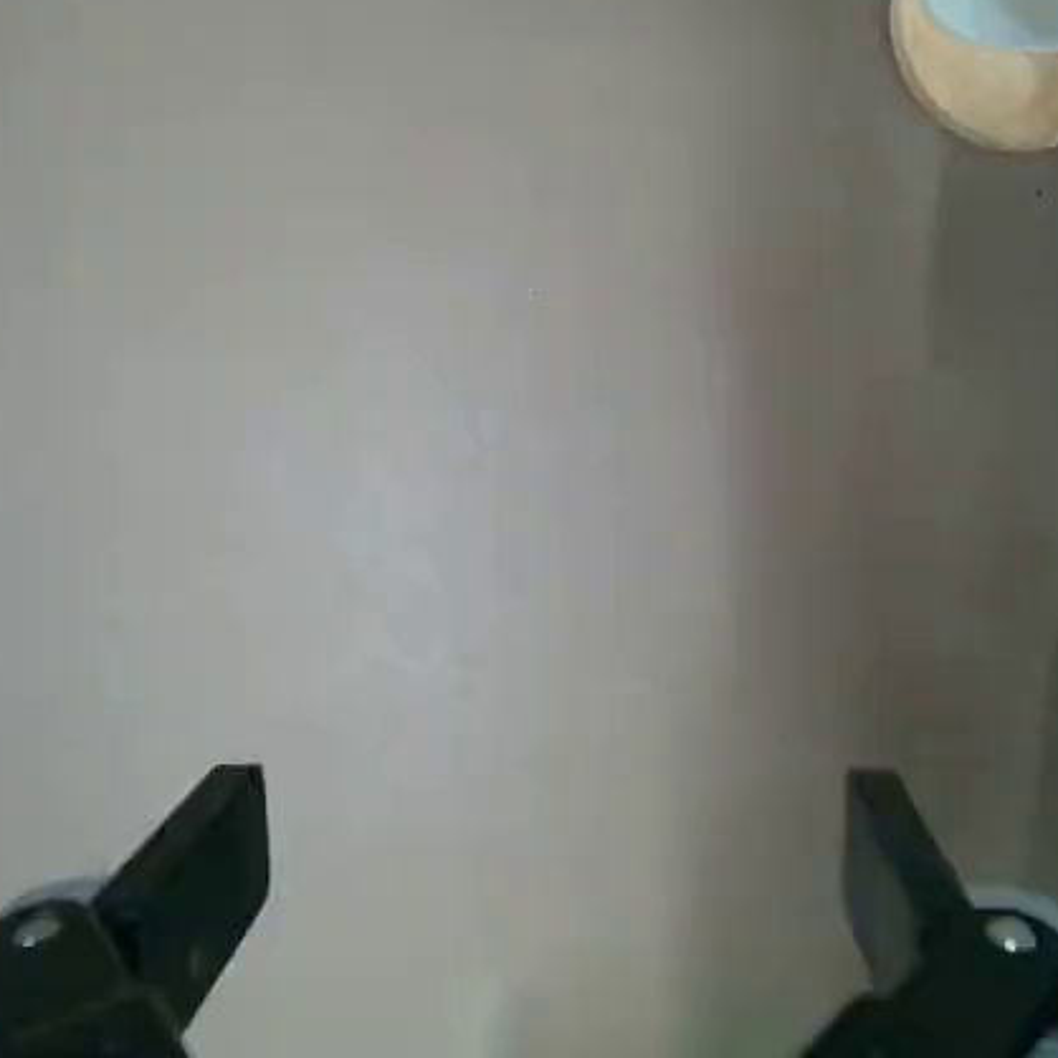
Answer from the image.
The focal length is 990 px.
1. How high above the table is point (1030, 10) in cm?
about 16.9 cm
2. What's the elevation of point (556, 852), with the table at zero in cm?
about 0.0 cm
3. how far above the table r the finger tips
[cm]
about 44.7 cm
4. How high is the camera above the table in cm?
about 59.2 cm
